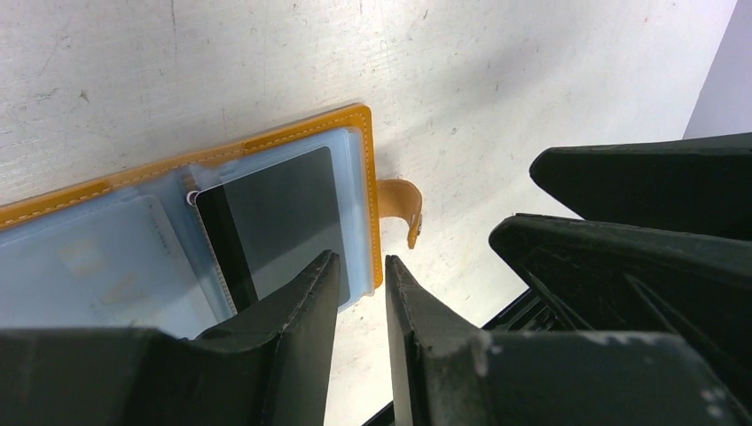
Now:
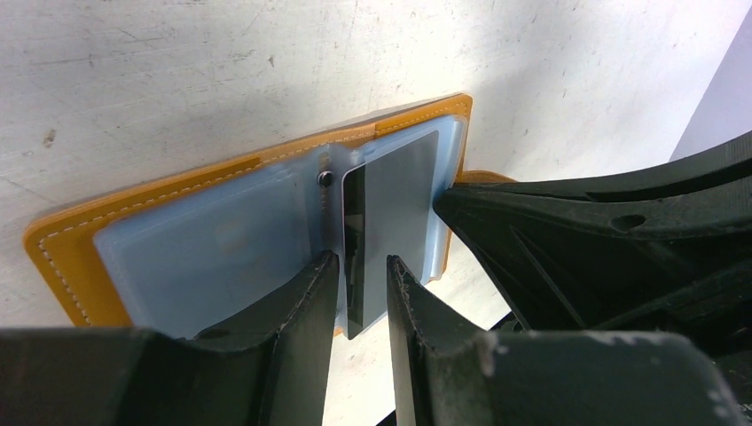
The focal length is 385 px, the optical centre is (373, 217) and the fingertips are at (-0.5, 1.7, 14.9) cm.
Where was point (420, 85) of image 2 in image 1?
[288, 99]
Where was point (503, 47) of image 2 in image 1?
[390, 48]
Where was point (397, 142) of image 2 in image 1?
[267, 161]
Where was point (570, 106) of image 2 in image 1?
[510, 98]
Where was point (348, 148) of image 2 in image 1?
[205, 168]
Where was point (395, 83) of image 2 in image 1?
[253, 100]
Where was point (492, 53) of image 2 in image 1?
[377, 56]
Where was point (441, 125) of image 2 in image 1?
[329, 140]
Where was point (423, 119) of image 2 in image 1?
[299, 132]
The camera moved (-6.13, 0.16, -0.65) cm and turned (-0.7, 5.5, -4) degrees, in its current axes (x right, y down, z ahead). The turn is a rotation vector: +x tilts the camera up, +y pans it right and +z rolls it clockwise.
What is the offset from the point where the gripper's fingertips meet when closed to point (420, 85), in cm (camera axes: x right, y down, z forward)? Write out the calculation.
In image 1: (288, 99)
Lens distortion: small
Without the rotation = (288, 99) rotated by (0.7, -5.5, 4) degrees = (257, 84)
Disparity in x = 257 − 420 = -163 px
Pixels from centre = 257 − 373 = -116 px
Depth = (focal length × move right − pixels from centre × move ahead) ÷ disparity = (385 × (-6.13) − (-116) × (-0.65)) ÷ (-163) = (-2360.05 − 75.4) ÷ (-163) = -2435.45 ÷ (-163) = 14.9 cm
Right of the camera = (x − centre x) × depth ÷ focal length = (420 − 373) × 14.9 ÷ 385 = 1.8 cm
Down from the camera = (y − centre y) × depth ÷ focal length = (85 − 217) × 14.9 ÷ 385 = -5.1 cm
Offset = (right, down, depth) − fingertips = (1.8, -5.1, 14.9) − (-0.5, 1.7, 14.9) = (2.3, -6.8, 0.0) cm
Between the fingers? no
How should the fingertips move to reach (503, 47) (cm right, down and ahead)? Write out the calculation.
In image 1: (390, 48)
Lens distortion: small
Without the rotation = (390, 48) rotated by (0.7, -5.5, 4) degrees = (365, 43)
Disparity in x = 365 − 503 = -138 px
Pixels from centre = 365 − 373 = -8 px
Depth = (focal length × move right − pixels from centre × move ahead) ÷ disparity = (385 × (-6.13) − (-8) × (-0.65)) ÷ (-138) = (-2360.05 − 5.2) ÷ (-138) = -2365.25 ÷ (-138) = 17.1 cm
Right of the camera = (x − centre x) × depth ÷ focal length = (503 − 373) × 17.1 ÷ 385 = 5.8 cm
Down from the camera = (y − centre y) × depth ÷ focal length = (47 − 217) × 17.1 ÷ 385 = -7.6 cm
Offset = (right, down, depth) − fingertips = (5.8, -7.6, 17.1) − (-0.5, 1.7, 14.9) = (6.3, -9.3, 2.2) cm
Between the fingers? no
